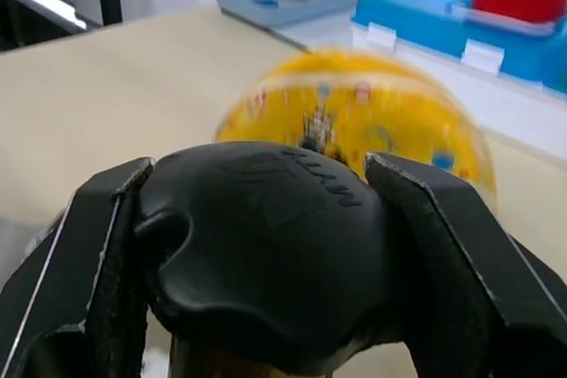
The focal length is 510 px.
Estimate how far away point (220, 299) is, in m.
0.062
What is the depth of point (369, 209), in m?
0.074
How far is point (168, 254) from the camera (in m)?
0.071
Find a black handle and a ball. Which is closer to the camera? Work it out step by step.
Black handle: pixel (263, 242), depth ~ 6.7 cm
Ball: pixel (368, 113), depth ~ 26.5 cm
Comparison: 6.7 < 26.5
Closer: black handle
